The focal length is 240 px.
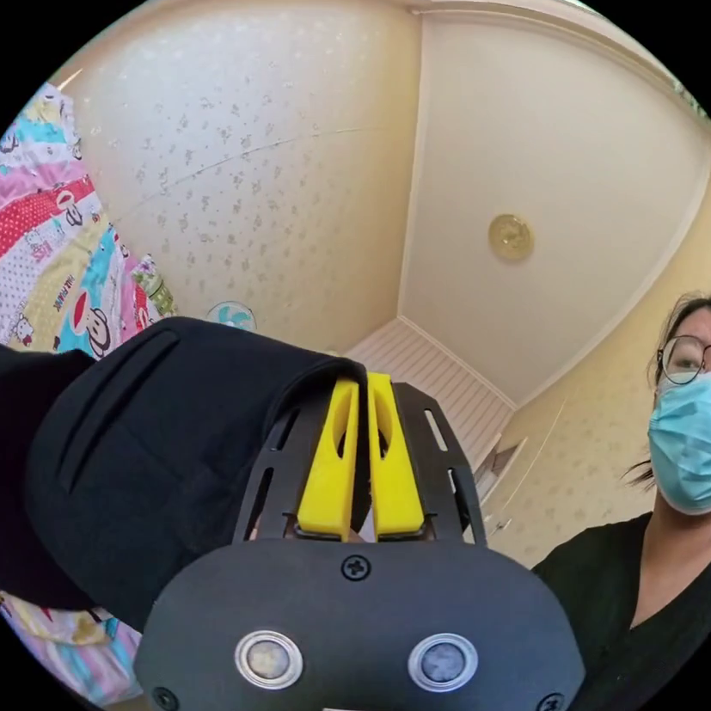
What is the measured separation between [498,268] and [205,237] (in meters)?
2.534

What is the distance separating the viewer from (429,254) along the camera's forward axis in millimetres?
2684

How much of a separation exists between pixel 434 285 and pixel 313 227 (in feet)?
5.463

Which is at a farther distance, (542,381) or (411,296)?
(411,296)

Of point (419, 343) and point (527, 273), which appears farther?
point (419, 343)

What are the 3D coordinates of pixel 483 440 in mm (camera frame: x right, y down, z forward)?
(1507, 979, 2490)

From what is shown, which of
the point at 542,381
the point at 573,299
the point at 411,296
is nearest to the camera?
the point at 573,299

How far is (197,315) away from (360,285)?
5.782ft

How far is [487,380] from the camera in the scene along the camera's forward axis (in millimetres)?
2996

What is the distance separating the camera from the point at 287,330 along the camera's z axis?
7.948ft

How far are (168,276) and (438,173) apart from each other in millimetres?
2484

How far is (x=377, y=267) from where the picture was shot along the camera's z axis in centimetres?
278.7

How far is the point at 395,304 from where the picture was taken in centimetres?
351.8

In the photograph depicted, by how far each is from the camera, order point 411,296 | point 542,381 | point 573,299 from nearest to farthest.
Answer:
point 573,299
point 542,381
point 411,296

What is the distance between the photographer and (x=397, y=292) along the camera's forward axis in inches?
132.31

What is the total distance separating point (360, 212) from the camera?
2142 millimetres

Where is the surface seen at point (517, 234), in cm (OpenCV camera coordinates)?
(140.8, -111.7, 173.0)

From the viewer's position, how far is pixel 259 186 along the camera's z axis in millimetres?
1422

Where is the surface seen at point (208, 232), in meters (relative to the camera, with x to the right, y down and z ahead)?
(-0.997, -0.849, 1.380)

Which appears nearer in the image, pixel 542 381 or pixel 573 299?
pixel 573 299

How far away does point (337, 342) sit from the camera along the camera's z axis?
121.63 inches

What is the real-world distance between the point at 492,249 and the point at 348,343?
207.2cm

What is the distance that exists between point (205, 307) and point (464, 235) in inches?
96.85
